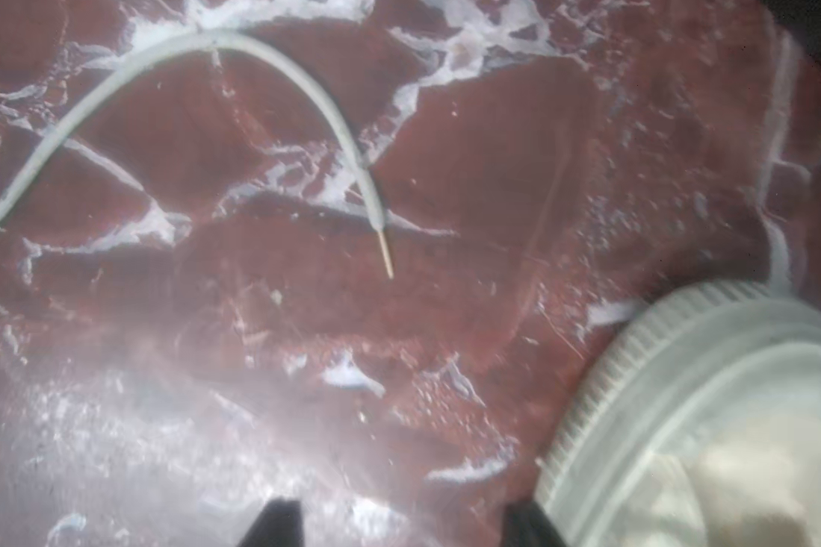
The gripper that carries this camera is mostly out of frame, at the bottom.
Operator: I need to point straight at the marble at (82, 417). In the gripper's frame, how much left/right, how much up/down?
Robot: left: 12.6cm and down: 6.0cm
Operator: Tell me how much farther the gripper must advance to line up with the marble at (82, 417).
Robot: 8.4cm
